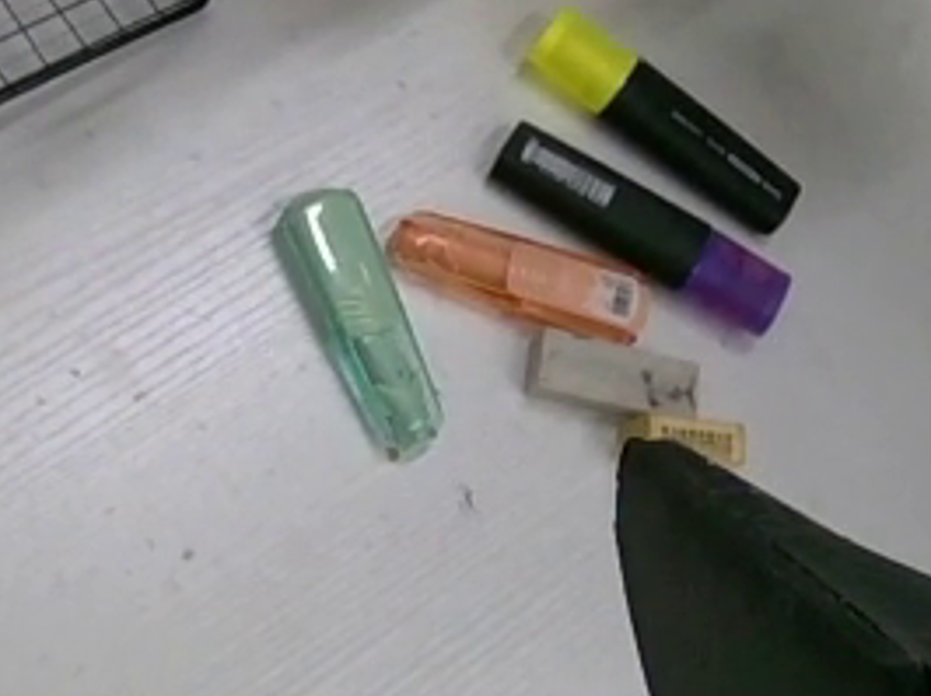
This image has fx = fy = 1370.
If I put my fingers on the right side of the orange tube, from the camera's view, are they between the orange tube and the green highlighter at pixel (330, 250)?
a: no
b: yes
a
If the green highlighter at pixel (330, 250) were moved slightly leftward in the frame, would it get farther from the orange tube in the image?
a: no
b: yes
b
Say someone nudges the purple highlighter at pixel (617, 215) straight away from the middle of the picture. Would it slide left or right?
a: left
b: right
b
